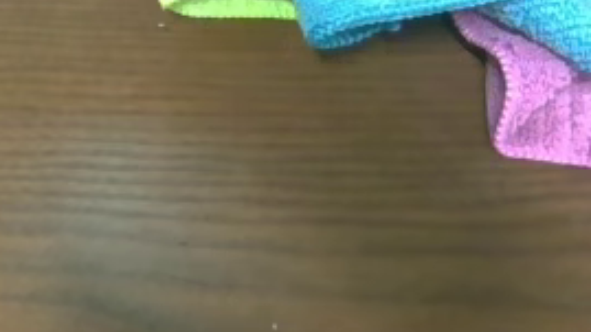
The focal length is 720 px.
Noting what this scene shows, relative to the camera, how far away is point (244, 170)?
22.1cm

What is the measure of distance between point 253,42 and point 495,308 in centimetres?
11.2

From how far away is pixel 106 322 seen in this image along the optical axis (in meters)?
0.19

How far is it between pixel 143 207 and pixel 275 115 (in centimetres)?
5.4

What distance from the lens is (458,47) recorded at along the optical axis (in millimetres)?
265

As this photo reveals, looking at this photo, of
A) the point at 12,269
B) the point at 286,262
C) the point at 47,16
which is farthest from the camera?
the point at 47,16

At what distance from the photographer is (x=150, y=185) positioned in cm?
21.1

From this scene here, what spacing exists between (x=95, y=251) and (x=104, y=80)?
6.1 centimetres

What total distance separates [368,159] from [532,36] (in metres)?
0.06

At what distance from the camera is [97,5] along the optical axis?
24.2 centimetres

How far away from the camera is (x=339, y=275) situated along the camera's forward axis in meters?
0.21

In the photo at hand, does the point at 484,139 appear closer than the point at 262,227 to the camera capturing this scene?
No

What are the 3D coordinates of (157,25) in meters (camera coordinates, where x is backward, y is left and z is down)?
(-0.243, 0.048, -0.049)

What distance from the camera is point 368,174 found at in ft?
0.76

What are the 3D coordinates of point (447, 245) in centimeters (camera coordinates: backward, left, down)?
(-22.3, -4.3, 2.3)

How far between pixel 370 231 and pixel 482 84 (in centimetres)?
7.2

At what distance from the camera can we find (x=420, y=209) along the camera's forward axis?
22.8 centimetres

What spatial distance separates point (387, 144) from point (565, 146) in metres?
0.06

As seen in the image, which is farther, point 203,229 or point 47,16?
point 47,16

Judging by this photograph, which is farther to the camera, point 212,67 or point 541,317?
point 212,67

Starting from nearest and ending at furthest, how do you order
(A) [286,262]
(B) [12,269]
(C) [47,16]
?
(B) [12,269]
(A) [286,262]
(C) [47,16]

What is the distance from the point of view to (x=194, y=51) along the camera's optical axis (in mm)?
240

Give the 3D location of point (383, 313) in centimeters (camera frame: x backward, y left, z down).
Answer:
(-20.7, -2.3, 4.1)
